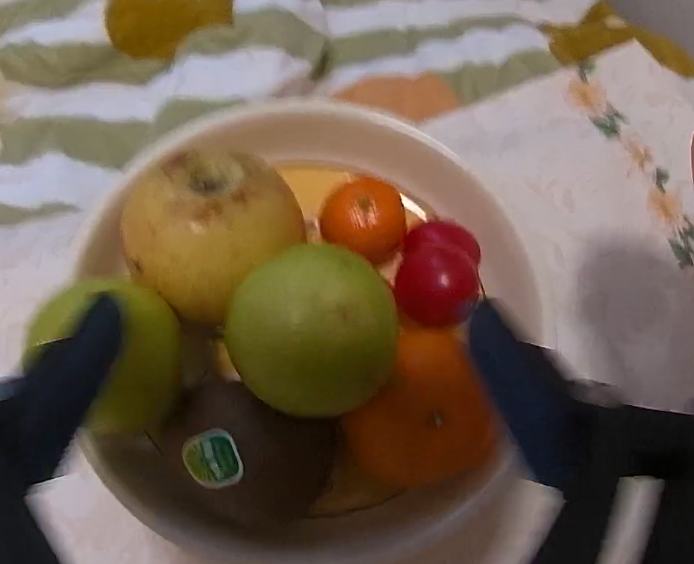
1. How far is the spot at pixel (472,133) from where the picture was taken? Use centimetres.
26.8
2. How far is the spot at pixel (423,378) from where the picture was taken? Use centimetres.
14.9
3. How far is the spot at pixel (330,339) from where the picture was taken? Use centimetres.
12.4
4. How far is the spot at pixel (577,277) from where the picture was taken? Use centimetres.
22.5
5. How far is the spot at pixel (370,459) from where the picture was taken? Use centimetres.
15.0
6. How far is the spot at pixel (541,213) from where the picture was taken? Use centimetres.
23.6
